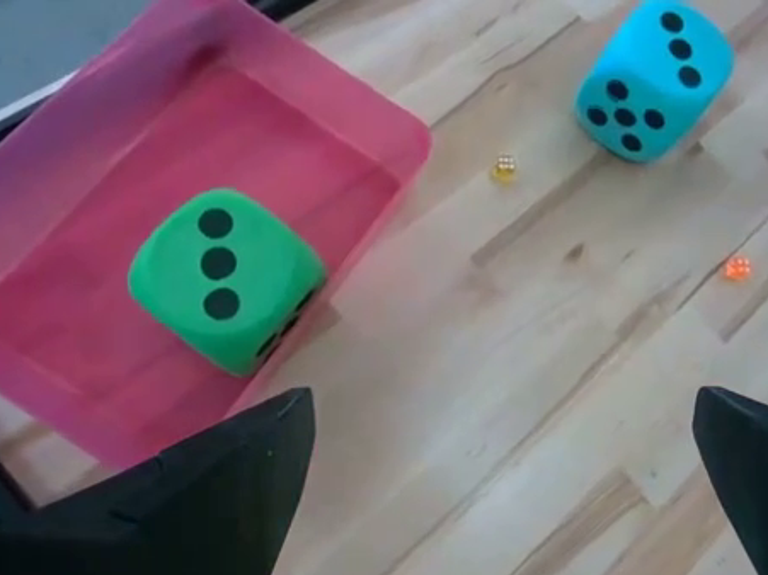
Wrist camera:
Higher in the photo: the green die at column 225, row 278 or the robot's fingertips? the green die at column 225, row 278
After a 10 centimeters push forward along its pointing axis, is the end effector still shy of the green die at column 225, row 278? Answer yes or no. yes
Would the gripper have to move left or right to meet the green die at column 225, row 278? left
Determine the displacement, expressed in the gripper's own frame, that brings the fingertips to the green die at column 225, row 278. left by 13.0 centimeters; down by 2.5 centimeters; forward by 17.3 centimeters
